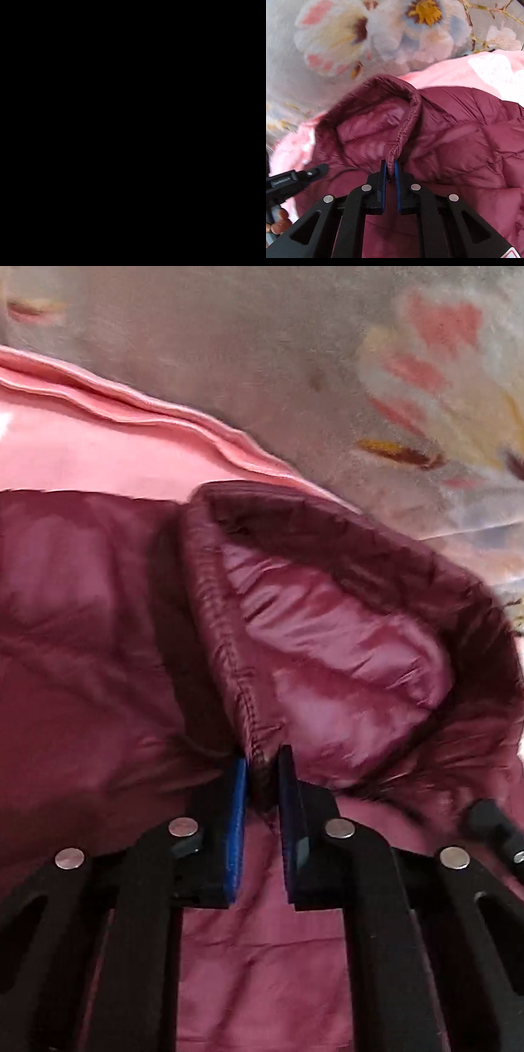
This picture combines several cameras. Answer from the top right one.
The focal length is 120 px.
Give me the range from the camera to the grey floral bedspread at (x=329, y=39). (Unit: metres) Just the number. 0.16
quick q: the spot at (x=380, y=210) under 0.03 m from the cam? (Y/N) N
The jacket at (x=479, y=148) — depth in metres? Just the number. 0.11
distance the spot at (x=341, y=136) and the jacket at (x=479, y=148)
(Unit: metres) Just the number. 0.23
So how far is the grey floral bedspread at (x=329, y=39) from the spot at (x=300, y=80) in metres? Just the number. 0.14
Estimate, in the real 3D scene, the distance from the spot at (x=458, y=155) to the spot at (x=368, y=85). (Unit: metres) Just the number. 0.17
